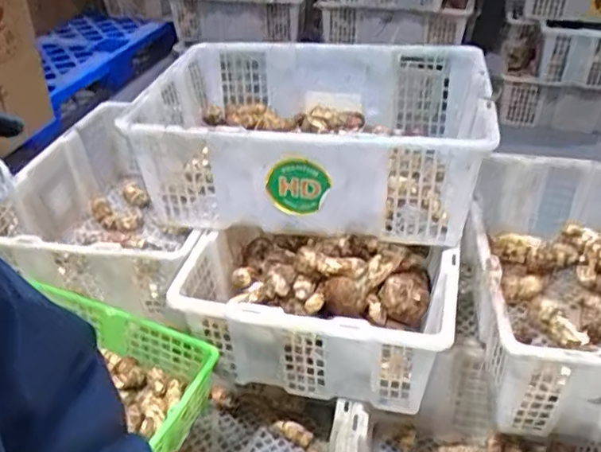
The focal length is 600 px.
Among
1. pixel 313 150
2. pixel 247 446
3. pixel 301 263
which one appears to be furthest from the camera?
pixel 247 446

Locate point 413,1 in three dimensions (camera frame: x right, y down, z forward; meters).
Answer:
(0.299, -0.591, 1.585)

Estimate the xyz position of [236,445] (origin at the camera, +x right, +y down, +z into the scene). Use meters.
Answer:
(-0.097, 0.332, 0.909)

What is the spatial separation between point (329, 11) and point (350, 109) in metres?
0.87

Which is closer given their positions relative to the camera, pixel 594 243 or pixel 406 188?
pixel 406 188

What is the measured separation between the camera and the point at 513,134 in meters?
1.75

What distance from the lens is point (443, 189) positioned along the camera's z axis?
2.523ft

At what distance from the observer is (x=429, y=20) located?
59.24 inches

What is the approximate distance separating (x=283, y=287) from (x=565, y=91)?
111.2 cm

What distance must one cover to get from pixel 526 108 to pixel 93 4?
144.9 cm

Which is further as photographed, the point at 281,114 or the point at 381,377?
the point at 281,114

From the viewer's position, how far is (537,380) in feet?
2.20

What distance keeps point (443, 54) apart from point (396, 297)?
35.6cm

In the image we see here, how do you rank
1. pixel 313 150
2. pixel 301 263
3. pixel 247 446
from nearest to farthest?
pixel 313 150, pixel 301 263, pixel 247 446

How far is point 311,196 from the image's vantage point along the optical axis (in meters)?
0.75

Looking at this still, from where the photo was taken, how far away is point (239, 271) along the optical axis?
0.86 metres

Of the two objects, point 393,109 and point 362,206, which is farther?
point 393,109

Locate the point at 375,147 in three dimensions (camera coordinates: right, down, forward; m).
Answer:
(0.086, -0.089, 0.684)

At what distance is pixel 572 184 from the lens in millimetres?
973

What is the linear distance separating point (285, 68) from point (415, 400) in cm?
54.6

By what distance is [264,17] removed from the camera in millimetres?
1705

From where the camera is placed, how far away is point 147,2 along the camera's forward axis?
197.2cm

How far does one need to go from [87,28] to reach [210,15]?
20.59 inches
